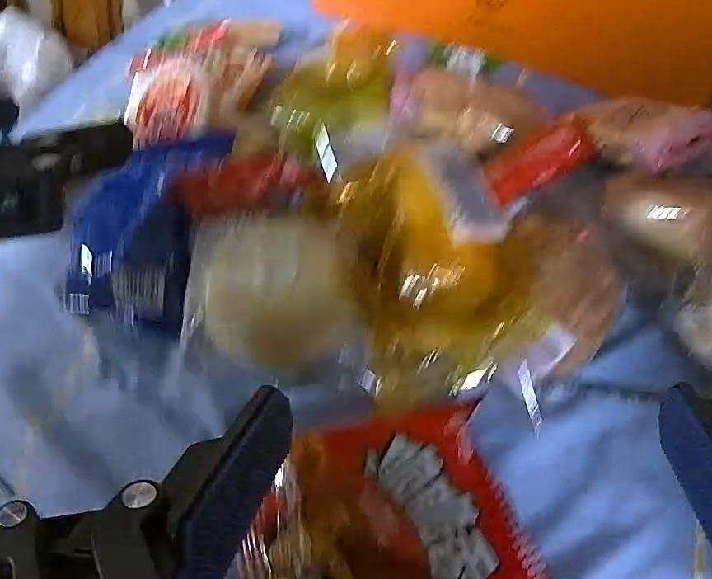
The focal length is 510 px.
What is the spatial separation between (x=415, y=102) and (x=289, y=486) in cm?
19.5

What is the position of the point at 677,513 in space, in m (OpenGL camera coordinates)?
(0.133, -0.103, -0.175)

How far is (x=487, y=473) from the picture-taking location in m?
0.174

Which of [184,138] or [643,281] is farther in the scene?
[184,138]

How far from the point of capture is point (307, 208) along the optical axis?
0.215 meters

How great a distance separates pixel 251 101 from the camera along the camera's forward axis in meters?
0.324

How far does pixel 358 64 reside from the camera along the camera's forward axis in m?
0.273

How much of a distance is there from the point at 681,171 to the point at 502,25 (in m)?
0.172

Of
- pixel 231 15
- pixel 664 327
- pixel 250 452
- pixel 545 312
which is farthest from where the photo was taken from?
pixel 231 15

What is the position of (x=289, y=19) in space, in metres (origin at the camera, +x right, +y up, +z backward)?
(-0.067, 0.226, -0.393)

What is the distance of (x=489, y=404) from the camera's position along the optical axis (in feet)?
0.705

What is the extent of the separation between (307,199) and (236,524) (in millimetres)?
154

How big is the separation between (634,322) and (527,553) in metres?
0.130

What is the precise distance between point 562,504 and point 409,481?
0.225 feet

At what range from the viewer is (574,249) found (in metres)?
0.206

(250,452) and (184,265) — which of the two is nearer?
(250,452)

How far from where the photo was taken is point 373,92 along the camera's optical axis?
264 mm

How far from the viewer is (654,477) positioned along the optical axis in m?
0.186

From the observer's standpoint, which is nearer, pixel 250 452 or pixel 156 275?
pixel 250 452

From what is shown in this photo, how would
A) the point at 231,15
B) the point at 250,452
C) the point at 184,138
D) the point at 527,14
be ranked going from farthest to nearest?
1. the point at 231,15
2. the point at 527,14
3. the point at 184,138
4. the point at 250,452

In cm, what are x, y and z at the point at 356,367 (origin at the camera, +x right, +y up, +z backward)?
(0.0, -2.8, -18.6)

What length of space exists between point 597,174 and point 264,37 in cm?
26.2

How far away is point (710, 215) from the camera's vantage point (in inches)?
7.34
